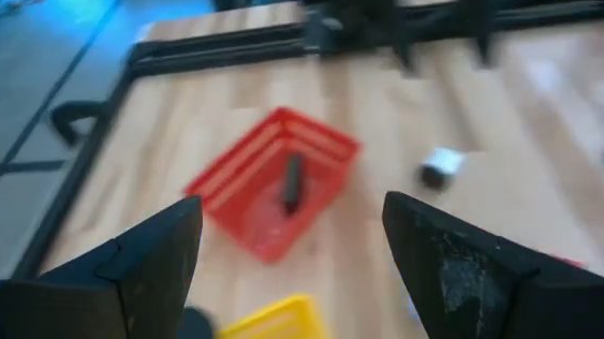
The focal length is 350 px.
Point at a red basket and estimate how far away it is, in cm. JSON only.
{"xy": [237, 187], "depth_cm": 38.8}
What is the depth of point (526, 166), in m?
0.352
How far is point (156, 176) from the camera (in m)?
0.444
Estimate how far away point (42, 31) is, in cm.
297.9
